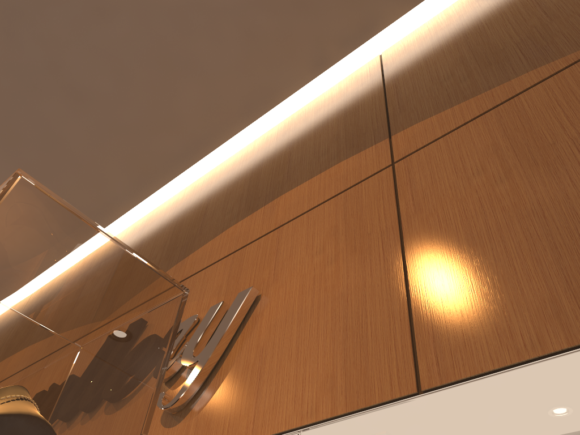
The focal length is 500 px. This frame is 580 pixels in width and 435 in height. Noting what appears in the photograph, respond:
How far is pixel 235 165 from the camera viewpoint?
239cm

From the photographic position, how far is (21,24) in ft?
6.79

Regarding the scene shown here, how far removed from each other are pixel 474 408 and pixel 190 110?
70.8 inches

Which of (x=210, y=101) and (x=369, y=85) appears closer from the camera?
(x=369, y=85)

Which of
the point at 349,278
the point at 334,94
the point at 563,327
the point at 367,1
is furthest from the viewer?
the point at 334,94

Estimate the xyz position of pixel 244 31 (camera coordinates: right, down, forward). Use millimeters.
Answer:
(-181, -746, 2015)

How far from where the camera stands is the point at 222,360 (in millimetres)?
1482

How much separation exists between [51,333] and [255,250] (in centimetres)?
101

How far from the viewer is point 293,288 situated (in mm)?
1474

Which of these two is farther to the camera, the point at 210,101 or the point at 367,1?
the point at 210,101

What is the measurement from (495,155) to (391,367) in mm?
590

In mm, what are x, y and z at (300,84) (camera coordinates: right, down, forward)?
(45, -572, 2154)

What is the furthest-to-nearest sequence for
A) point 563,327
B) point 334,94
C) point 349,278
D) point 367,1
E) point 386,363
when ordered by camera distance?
1. point 334,94
2. point 367,1
3. point 349,278
4. point 386,363
5. point 563,327

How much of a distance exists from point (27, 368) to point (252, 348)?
76cm

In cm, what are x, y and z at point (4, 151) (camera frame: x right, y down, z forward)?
(-144, -33, 254)

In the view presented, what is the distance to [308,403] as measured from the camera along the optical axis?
115cm

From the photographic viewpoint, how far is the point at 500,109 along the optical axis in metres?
1.35

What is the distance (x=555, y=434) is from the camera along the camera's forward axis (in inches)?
30.9

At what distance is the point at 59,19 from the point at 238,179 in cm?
97

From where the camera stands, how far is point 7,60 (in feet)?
7.18

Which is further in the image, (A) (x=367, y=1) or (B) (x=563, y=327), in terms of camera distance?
(A) (x=367, y=1)

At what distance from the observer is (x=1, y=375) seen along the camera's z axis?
698 mm

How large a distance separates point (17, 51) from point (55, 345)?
1840mm
